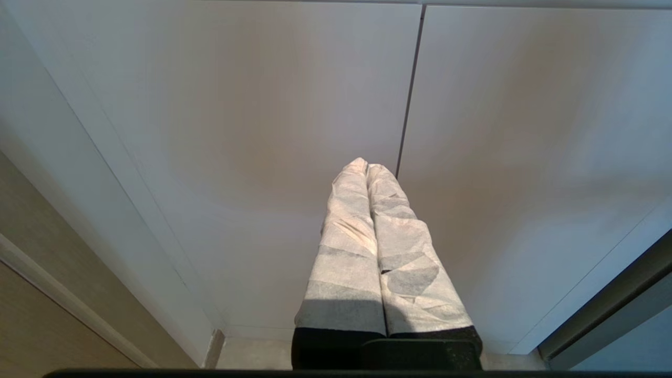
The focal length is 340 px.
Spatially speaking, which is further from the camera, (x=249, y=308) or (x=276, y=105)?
(x=249, y=308)

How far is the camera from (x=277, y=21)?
383 millimetres

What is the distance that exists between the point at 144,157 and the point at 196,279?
1.267 ft

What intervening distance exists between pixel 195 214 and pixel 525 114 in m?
0.567

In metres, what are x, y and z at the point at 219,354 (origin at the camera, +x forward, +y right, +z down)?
(1.081, -0.374, 0.530)

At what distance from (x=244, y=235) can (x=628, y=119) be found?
62.5cm

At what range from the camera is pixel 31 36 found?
0.441 metres

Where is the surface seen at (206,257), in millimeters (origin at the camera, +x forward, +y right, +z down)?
(751, -286, 152)

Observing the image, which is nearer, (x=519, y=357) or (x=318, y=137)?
(x=318, y=137)

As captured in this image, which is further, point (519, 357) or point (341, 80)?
point (519, 357)

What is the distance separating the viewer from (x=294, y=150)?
0.506 metres

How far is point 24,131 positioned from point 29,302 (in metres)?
0.226

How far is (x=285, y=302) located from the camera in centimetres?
86.5

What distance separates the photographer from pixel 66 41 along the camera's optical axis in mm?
433

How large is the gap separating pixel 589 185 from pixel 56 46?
75.2 cm

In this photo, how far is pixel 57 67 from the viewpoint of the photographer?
0.466m

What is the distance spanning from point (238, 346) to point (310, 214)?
75.8 centimetres

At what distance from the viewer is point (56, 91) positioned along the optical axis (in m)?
0.491

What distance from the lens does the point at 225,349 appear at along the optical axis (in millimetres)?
1105

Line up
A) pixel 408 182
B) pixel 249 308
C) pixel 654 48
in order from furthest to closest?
pixel 249 308
pixel 408 182
pixel 654 48

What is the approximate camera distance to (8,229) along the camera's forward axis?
41.2 centimetres

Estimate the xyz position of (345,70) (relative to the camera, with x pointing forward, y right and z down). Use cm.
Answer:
(41.0, 1.1, -14.2)

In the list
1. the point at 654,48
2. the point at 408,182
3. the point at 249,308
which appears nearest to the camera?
the point at 654,48
